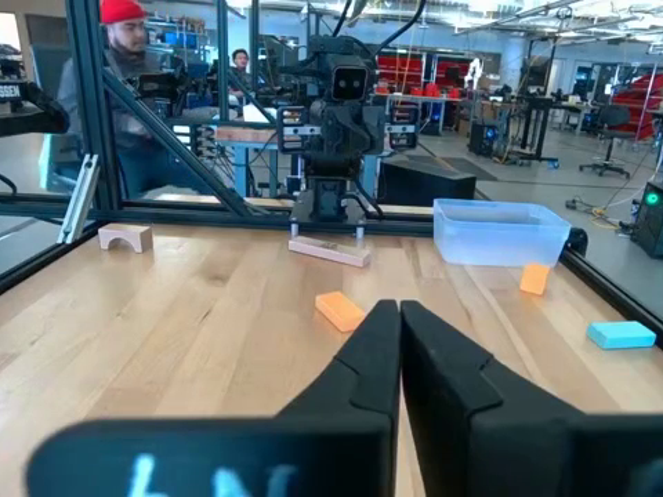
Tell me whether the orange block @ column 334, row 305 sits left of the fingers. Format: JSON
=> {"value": true}
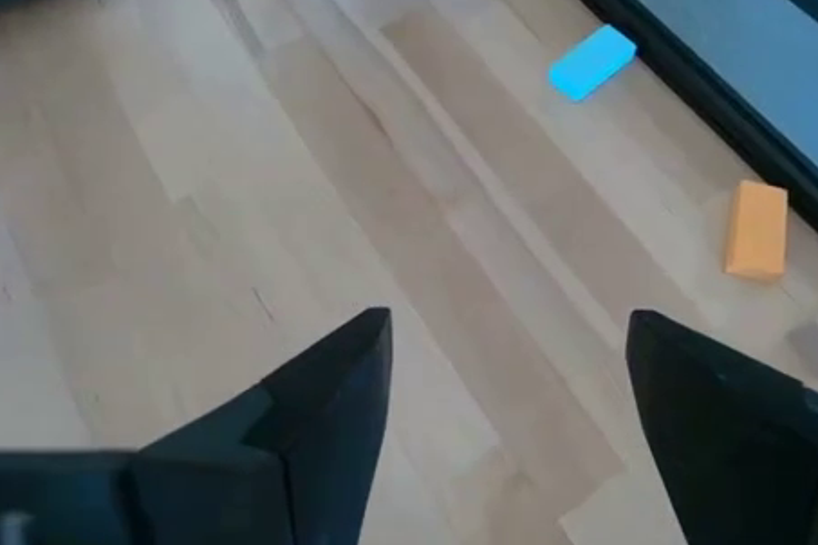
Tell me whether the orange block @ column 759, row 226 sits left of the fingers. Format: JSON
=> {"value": false}
